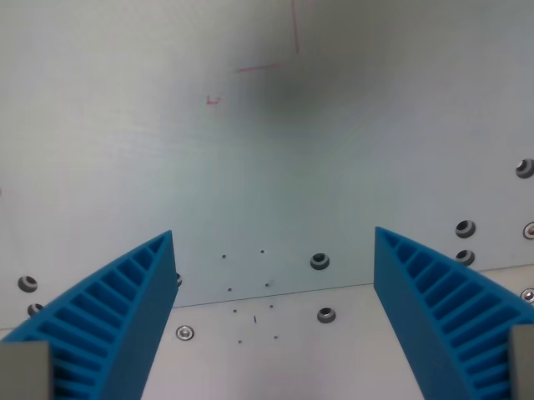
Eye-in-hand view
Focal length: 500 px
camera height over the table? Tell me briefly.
The lens's height over the table is 16.6 inches.
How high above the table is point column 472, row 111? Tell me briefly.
Point column 472, row 111 is 0.0 inches above the table.
